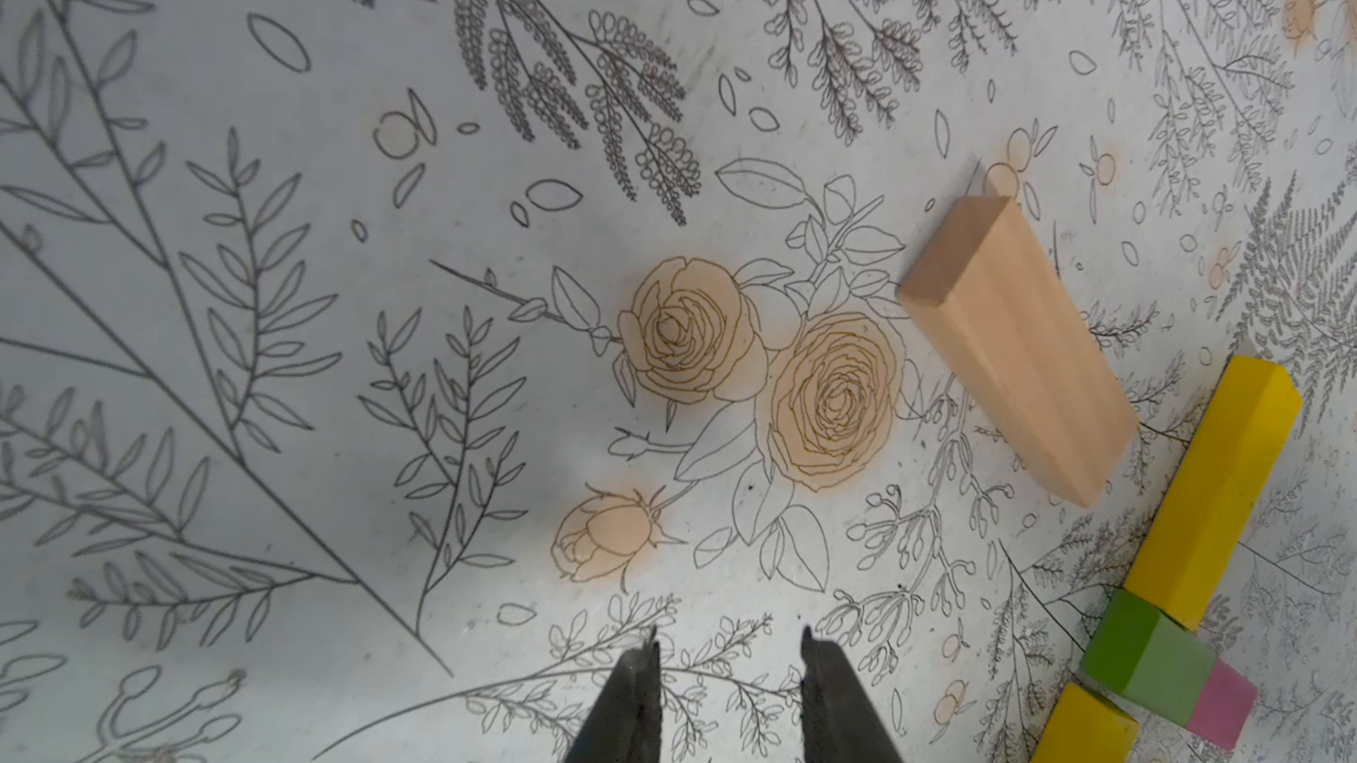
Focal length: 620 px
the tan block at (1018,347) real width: 3.4 cm.
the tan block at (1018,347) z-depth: 14.5 cm.
